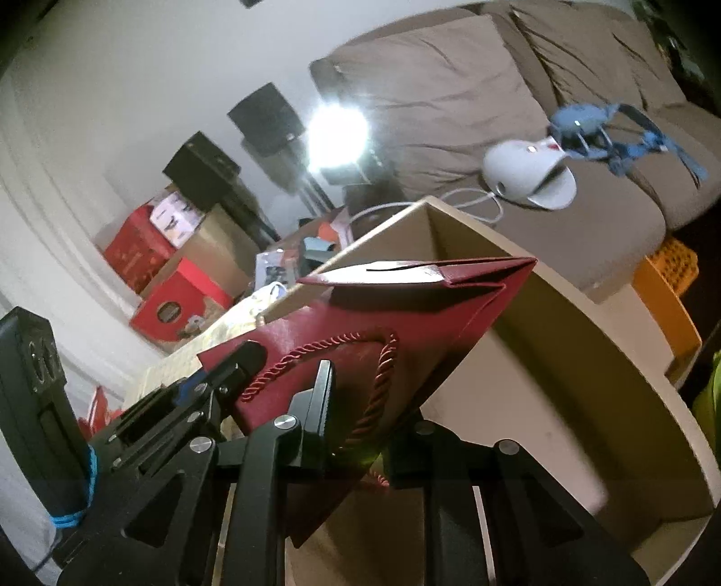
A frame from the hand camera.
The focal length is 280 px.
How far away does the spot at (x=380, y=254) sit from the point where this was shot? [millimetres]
282 millimetres or so.

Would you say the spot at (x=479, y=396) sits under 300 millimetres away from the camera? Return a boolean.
true

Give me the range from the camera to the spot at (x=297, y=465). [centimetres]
Roughly 6.7 centimetres from the viewpoint.

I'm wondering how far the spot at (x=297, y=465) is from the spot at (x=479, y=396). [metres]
Roughly 0.195 metres.

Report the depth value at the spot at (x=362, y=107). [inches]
It's 25.5 inches away.

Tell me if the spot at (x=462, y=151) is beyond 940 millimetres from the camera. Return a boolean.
false

